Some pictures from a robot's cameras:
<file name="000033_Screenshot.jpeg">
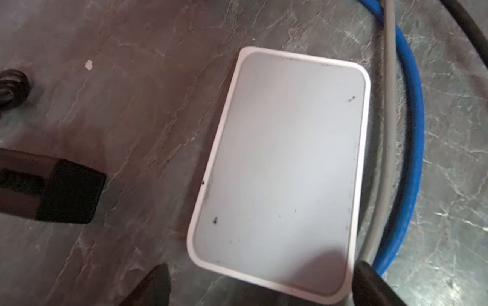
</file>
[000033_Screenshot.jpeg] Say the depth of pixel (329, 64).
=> About 12.5 cm
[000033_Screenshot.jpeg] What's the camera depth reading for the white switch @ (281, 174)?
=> About 11.5 cm
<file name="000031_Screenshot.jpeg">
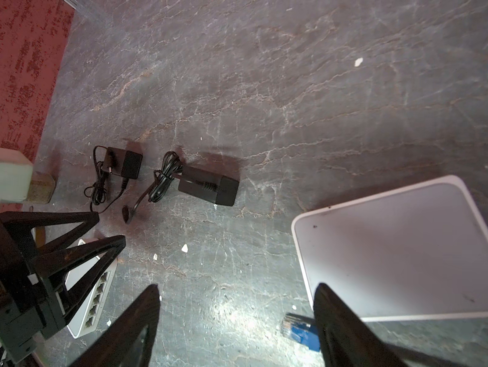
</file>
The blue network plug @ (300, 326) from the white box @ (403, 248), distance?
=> About 9.3 cm
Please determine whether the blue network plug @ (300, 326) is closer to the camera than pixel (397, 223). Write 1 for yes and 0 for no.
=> 0
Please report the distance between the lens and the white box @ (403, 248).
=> About 13.2 cm
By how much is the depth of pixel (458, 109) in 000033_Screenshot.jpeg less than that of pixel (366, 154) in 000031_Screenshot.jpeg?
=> 3.5 cm
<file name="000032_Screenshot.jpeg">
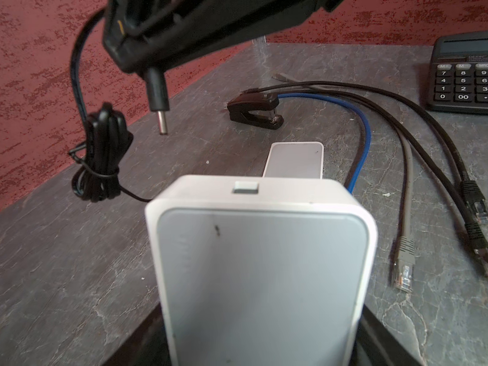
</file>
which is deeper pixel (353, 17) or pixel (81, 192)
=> Pixel (353, 17)
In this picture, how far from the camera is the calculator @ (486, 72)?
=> About 25.9 cm
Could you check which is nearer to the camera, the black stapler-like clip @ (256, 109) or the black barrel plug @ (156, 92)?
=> The black barrel plug
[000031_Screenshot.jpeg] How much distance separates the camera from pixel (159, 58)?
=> About 30.7 cm
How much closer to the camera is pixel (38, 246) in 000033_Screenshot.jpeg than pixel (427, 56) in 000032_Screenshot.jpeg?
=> 21.5 cm
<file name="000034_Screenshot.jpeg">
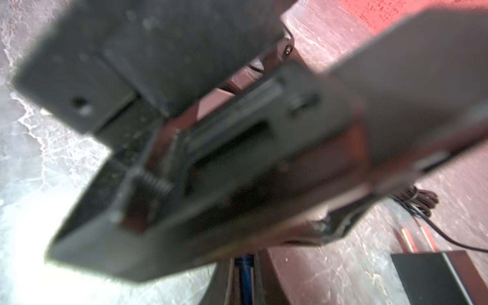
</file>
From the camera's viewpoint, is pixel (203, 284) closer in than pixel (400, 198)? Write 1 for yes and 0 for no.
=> 1
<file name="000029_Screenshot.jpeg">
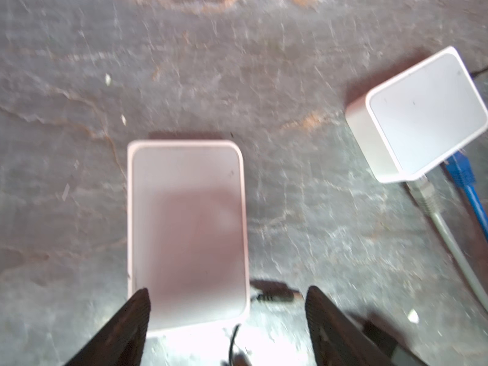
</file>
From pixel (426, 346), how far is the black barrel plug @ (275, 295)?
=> About 13.4 cm
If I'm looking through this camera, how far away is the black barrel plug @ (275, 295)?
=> About 15.3 cm
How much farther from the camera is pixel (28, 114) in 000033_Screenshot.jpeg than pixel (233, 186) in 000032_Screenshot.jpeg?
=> 10.3 cm
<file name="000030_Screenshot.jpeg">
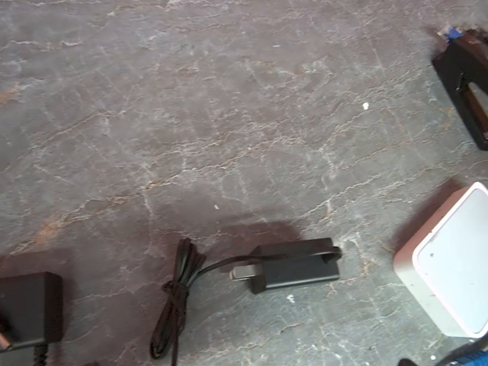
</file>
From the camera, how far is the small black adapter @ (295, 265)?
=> About 17.8 cm
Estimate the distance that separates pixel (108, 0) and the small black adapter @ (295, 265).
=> About 25.7 cm
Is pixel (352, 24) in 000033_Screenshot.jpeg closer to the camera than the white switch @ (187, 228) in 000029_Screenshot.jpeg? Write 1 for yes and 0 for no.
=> 0
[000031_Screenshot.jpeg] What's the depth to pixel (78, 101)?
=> About 40.8 cm
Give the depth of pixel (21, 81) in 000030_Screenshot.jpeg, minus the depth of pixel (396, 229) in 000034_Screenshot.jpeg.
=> 7.3 cm
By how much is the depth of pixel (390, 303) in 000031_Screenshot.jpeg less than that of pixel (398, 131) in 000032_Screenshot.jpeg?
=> 13.2 cm
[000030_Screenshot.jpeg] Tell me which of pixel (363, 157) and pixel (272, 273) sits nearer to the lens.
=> Pixel (272, 273)
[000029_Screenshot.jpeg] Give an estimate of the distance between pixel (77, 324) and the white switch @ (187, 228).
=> About 9.0 cm
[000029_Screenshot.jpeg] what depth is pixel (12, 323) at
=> About 11.2 cm
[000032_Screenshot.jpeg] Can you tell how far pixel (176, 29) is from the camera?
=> About 7.2 cm
